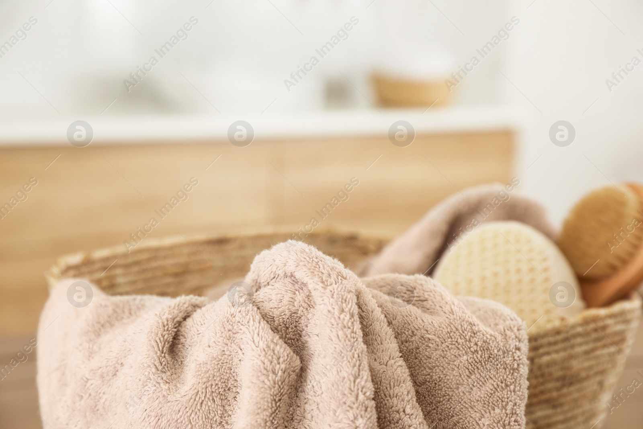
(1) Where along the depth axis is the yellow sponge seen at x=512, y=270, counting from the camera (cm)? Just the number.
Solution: 54.1
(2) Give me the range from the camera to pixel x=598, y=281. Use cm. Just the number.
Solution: 56.5
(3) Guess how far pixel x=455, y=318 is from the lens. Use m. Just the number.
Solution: 0.429
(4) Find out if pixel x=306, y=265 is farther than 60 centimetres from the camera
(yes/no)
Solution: No
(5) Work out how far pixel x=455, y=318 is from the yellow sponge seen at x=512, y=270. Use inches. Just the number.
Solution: 5.2
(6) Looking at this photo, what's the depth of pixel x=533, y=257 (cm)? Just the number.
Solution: 55.1
